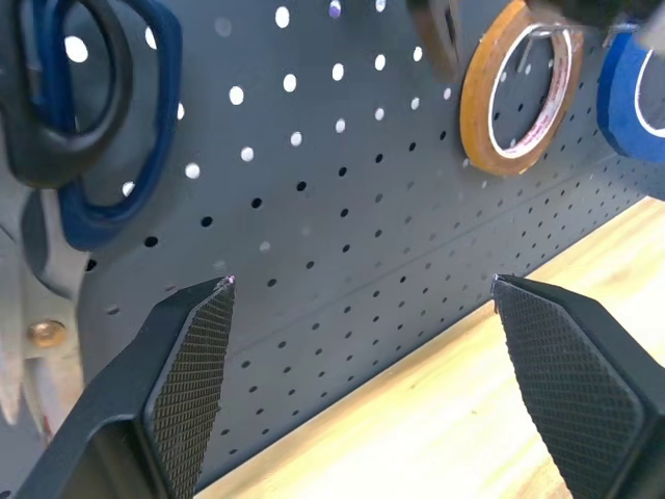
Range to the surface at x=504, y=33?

Maybe 216 millimetres.

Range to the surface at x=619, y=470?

Maybe 63 millimetres.

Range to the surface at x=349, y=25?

Maybe 173 millimetres.

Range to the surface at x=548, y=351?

Maybe 81 millimetres.

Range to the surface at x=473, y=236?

Maybe 317 millimetres.

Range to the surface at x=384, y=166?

Maybe 225 millimetres.

